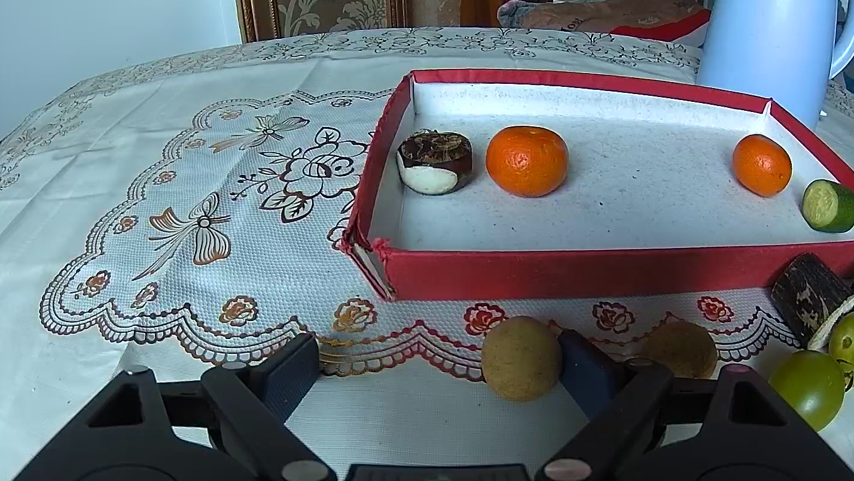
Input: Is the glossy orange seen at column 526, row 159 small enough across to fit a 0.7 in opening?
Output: No
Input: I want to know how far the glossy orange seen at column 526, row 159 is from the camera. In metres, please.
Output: About 0.223 m from the camera.
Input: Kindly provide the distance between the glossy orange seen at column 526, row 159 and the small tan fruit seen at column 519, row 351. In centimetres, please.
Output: It's about 11.8 cm.
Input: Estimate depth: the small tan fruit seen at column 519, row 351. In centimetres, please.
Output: It's 13.3 cm away.
